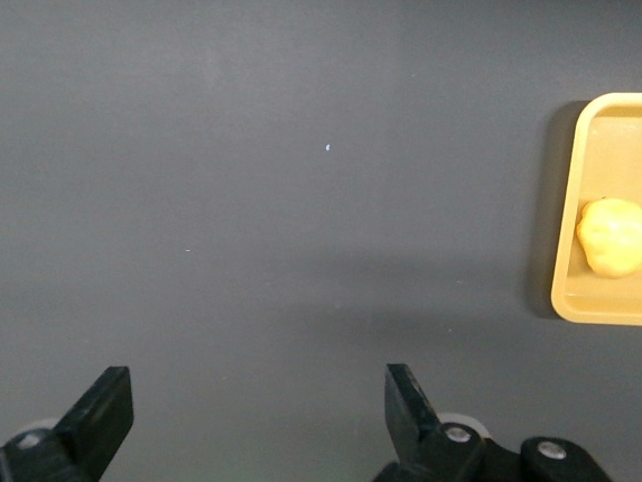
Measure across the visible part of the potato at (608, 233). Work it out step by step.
True size ≈ 9.1 cm
Opposite edges: (608, 198), (608, 277)
Size in the image = 277 - 198 = 79 px
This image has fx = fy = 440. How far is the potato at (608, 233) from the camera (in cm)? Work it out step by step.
Distance from the camera = focal length × true size / size in the image = 440 × 9.1 / 79 = 50.7 cm
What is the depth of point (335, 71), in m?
0.50
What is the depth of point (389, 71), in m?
0.50
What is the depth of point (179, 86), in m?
0.52
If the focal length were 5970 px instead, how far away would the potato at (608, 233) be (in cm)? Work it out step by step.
Distance from the camera = focal length × true size / size in the image = 5970 × 9.1 / 79 = 687.7 cm
